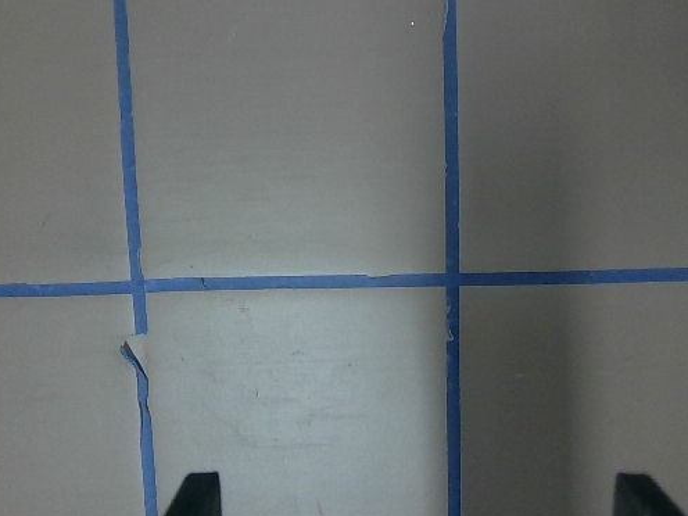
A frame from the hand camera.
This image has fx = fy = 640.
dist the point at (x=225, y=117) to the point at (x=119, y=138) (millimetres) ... 82
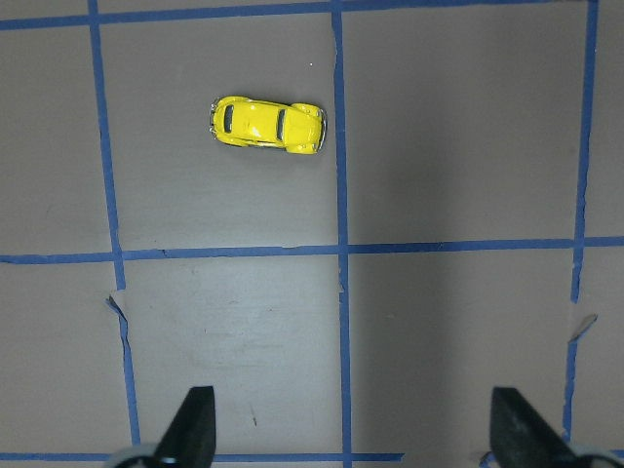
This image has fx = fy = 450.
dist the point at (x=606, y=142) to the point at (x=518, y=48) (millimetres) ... 130
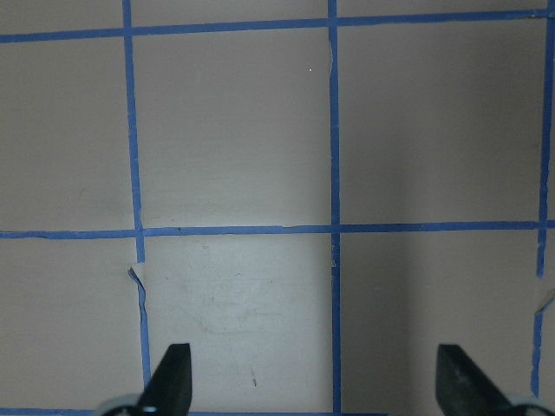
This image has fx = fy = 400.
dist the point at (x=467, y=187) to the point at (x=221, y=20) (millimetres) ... 347
